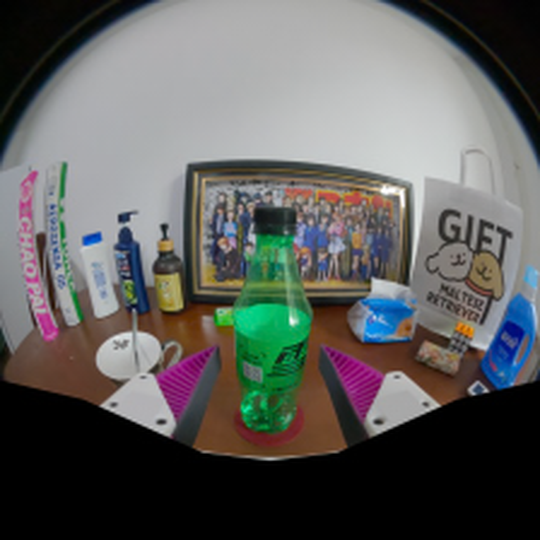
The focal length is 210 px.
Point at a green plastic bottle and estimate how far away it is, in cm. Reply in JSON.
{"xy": [273, 314], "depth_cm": 14.4}
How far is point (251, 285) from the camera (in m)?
0.151
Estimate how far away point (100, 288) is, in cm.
38.2
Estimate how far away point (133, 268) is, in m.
0.402
